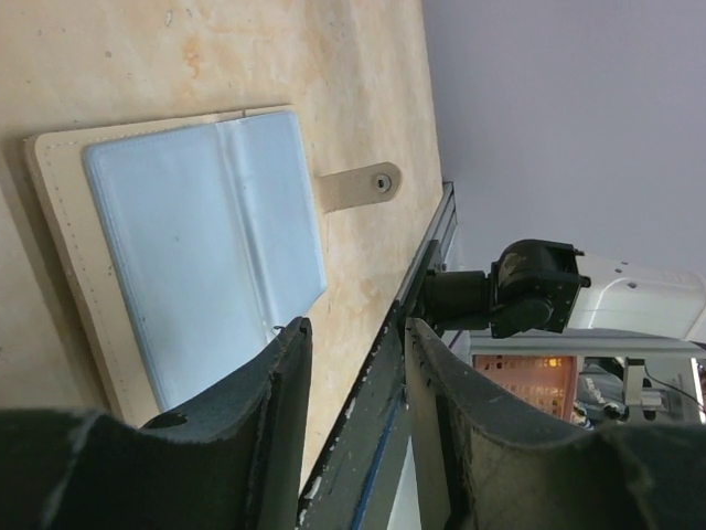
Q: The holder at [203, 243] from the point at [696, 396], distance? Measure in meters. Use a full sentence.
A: The distance separating the holder at [203, 243] and the point at [696, 396] is roughly 1.058 m.
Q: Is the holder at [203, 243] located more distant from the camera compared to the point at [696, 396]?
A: No.
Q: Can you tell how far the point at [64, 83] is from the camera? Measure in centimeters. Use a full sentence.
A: The distance from the camera to the point at [64, 83] is 12.6 cm.
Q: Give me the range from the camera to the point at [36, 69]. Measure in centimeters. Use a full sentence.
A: Along the camera's viewing axis, the point at [36, 69] is 11.8 cm out.
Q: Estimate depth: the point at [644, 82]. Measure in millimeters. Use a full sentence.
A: From the lens, the point at [644, 82] is about 628 mm away.
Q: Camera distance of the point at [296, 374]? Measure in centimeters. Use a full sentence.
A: The estimated depth of the point at [296, 374] from the camera is 10.7 cm.
